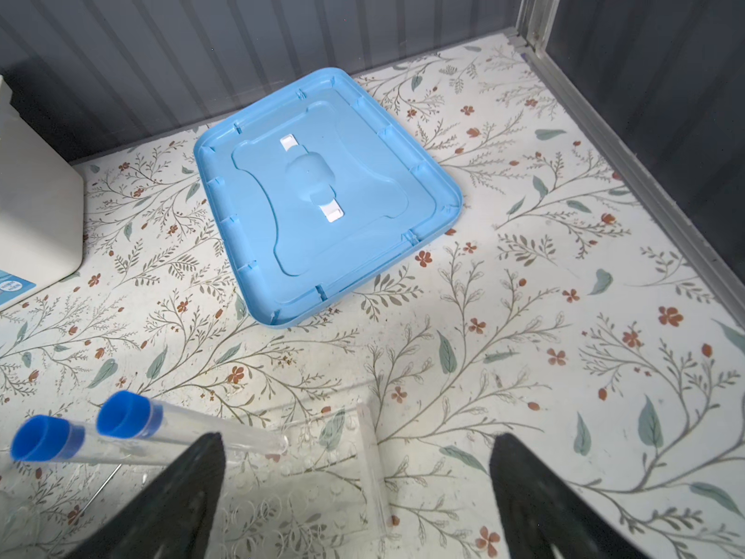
**In the camera's view, which way would the test tube seen at [133, 416] need to slide to line up with the blue lid seen at [332, 196]: left or right?**
Right

**If you were moving the test tube seen at [133, 416] instead, would you move it left or right, as the camera sees it, to put it dead centre?**
Right

**To touch the blue lid seen at [332, 196], would the camera have to travel farther than the test tube seen at [133, 416] is from it?**
Yes

